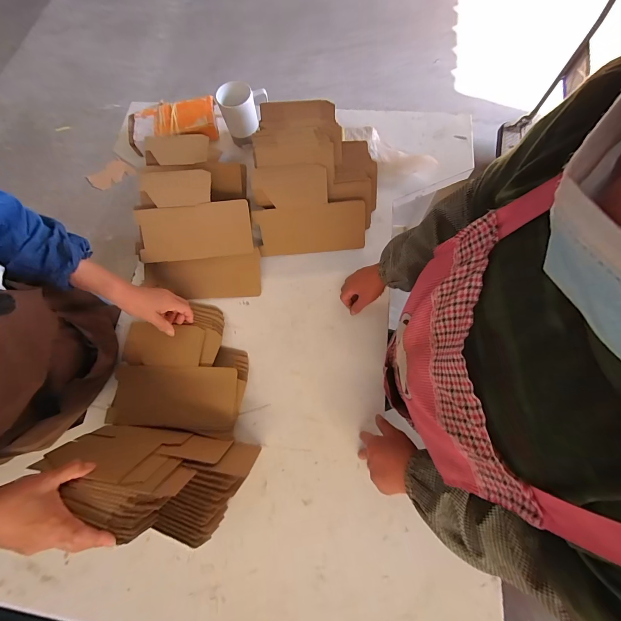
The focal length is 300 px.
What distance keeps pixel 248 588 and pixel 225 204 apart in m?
0.711

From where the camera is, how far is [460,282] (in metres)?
0.301

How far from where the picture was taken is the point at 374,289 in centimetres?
59.8

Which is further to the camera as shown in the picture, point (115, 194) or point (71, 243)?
point (115, 194)

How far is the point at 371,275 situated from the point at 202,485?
0.467m

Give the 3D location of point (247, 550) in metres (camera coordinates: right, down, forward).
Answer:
(-0.114, 0.425, 0.562)

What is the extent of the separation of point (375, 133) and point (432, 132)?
189 mm

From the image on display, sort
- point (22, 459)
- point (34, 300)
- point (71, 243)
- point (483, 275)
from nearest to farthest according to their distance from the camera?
point (483, 275)
point (34, 300)
point (71, 243)
point (22, 459)

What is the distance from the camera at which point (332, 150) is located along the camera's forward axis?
0.625 metres

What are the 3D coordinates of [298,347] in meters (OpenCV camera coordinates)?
(-0.026, 0.078, 0.666)

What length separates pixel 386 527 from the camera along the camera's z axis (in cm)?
55.0

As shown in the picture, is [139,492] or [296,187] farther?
[296,187]

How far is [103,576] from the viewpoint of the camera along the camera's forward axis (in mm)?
563

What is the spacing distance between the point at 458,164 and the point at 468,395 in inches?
27.59

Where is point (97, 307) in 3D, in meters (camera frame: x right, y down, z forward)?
(-0.446, -0.009, 0.624)

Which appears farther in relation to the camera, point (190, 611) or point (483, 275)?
point (190, 611)

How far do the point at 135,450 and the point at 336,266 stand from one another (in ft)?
1.714

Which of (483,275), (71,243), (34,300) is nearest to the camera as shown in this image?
(483,275)

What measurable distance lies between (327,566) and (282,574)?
0.263 ft

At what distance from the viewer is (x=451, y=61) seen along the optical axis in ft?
6.563

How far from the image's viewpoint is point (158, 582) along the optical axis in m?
0.551

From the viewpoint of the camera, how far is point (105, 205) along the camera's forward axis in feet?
5.807

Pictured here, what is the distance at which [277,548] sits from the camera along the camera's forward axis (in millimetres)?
560
